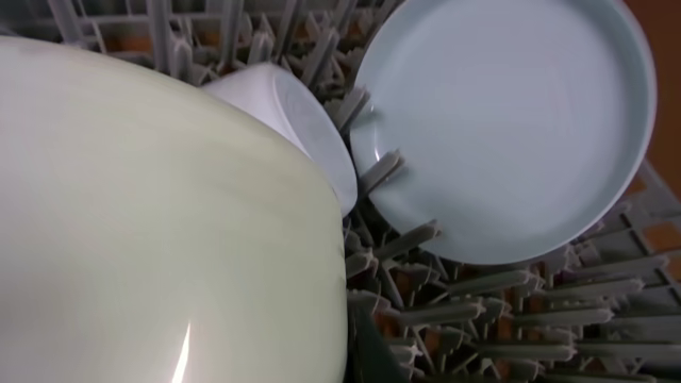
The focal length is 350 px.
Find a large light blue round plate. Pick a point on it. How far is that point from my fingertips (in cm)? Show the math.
Where the fingertips would meet: pixel (336, 317), depth ≈ 9.5 cm
Large light blue round plate: pixel (509, 83), depth ≈ 22.3 cm
Ahead = object depth - fingertip depth = 22.3 - 9.5 = 12.8 cm
Right of the fingertips ≈ 11.2 cm
Down from the fingertips ≈ -10.5 cm
Distance = sqrt(ahead^2 + right^2 + down^2) = sqrt(12.8^2 + 11.2^2 + (-10.5)^2) = 20.0 cm
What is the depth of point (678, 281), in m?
0.327
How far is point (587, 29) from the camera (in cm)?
18.4
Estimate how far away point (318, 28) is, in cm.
35.5
